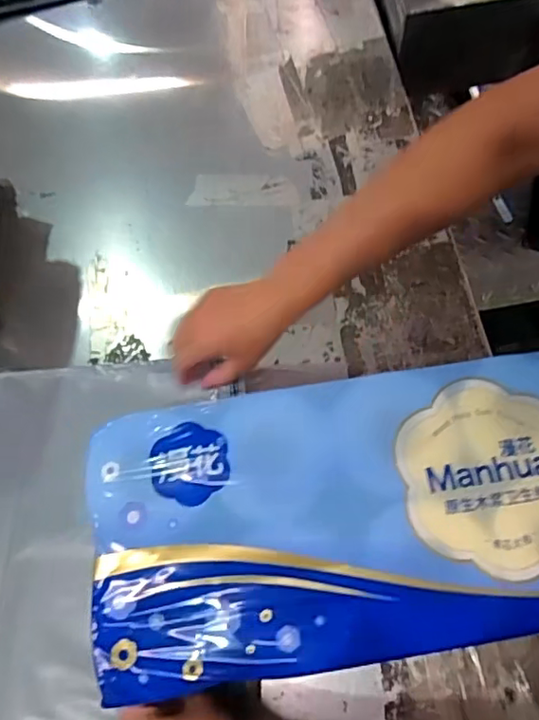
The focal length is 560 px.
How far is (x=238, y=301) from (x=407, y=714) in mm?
378

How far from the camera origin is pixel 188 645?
0.417 metres

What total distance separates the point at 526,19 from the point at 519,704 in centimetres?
80.5

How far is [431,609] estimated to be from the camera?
41.1 cm

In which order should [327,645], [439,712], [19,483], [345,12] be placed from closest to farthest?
[327,645] < [439,712] < [19,483] < [345,12]

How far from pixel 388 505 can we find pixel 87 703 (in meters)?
0.317

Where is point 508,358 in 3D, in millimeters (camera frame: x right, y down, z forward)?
(205, -2, 470)

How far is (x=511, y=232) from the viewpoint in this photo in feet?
3.203

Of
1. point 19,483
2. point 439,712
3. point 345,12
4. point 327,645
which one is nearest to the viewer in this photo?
point 327,645

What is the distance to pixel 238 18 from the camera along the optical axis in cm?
76.7

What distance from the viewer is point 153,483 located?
0.452 metres

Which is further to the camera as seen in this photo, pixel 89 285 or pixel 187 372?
pixel 89 285

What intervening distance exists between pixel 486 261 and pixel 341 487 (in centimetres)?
64.5

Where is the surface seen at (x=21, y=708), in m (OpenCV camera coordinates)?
(-0.212, 0.296, 0.508)

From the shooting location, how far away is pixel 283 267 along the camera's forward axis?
0.467 m

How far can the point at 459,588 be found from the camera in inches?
16.29

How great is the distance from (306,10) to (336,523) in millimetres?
722

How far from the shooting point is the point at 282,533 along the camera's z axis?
0.437 meters

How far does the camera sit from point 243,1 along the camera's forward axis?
0.776 metres

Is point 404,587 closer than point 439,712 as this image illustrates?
Yes

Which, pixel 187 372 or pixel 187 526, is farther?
pixel 187 372

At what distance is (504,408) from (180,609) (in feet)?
0.977

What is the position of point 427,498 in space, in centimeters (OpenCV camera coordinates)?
(12.3, 10.7, 43.6)
